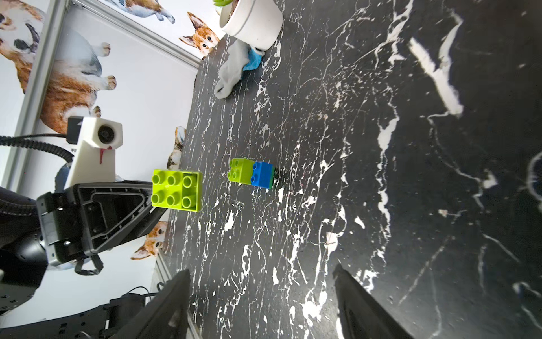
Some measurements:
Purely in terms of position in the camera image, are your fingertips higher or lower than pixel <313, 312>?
Higher
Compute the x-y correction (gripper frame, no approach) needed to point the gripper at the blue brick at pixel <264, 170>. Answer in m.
0.001 m to the left and 0.025 m down
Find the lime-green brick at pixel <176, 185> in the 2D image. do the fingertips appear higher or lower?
Lower
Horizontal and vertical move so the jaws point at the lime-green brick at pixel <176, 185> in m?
0.074 m to the left and 0.007 m up
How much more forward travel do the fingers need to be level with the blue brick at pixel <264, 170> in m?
About 0.168 m
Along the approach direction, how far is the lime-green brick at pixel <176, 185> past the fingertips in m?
About 0.074 m
